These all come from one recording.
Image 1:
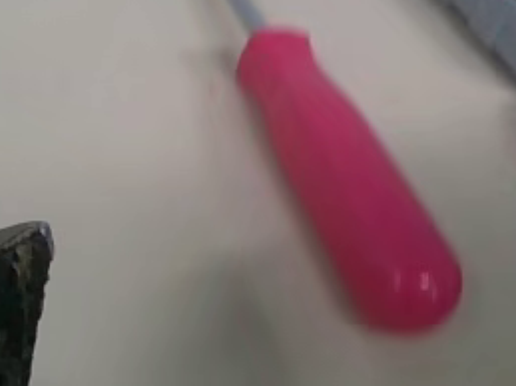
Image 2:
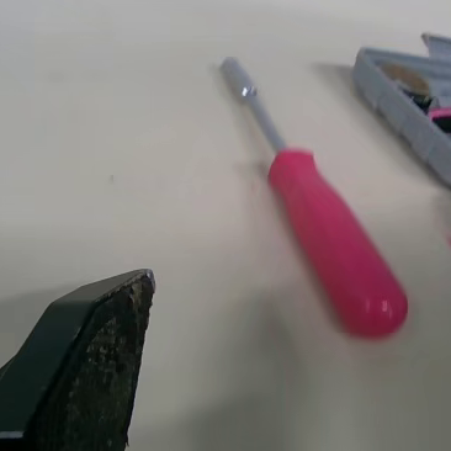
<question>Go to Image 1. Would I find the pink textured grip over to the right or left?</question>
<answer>right</answer>
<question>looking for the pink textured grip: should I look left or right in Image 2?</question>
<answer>right</answer>
